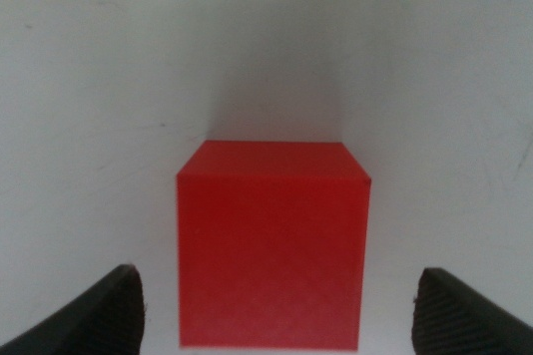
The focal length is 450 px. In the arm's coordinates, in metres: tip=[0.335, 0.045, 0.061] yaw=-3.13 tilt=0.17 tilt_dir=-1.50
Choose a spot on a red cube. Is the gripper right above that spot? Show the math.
Red cube: pixel (273, 244)
Going straight down, the gripper lands at: (274, 303)
Gap right in the image ≈ -0.001 m
Gap up in the image ≈ 0.018 m
Image right, in the arm's axes = (cos(yaw), sin(yaw)) = (cos(-3.13), sin(-3.13)) = (-1.000, -0.012)
Image up, in the arm's axes = (-sin(yaw), cos(yaw)) = (0.012, -1.000)
Move = gap right · image right + gap up · image up = -0.001 · (-1.000, -0.012) + 0.018 · (0.012, -1.000) = (0.001, -0.018) m
Goal = tip + move = (0.335, 0.045) + (0.001, -0.018) = (0.336, 0.027) m
Length of the move = √(0.001² + (-0.018)²) = 0.018 m
Lined up (within 0.02 m)? 0.018 < 0.02, so yes
